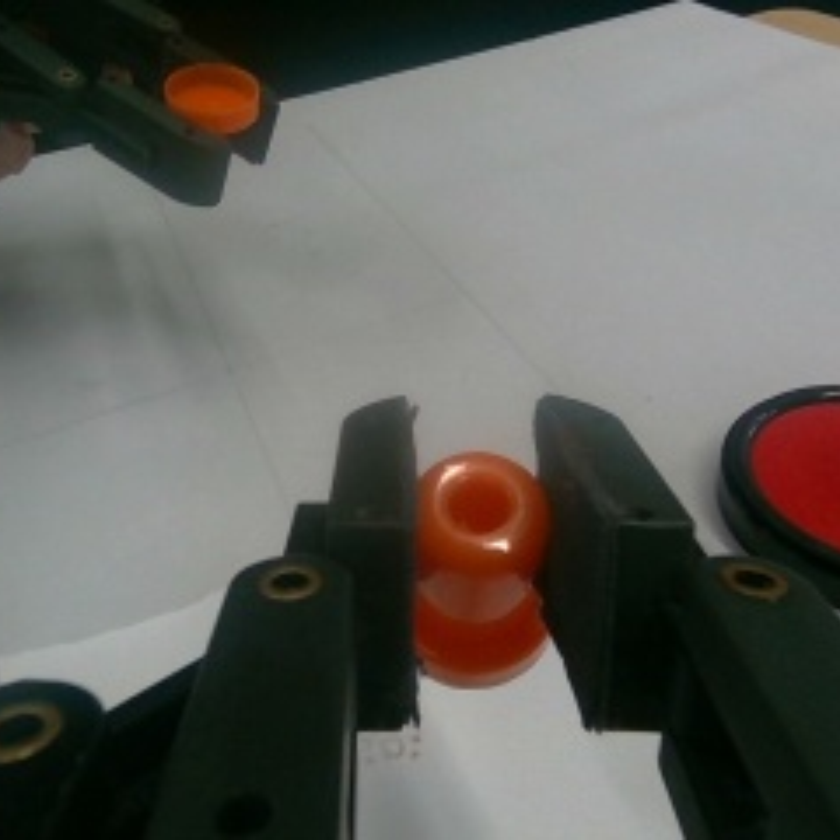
Is the cap's width bigger than 0.04 m?
(A) No
(B) Yes
(A)

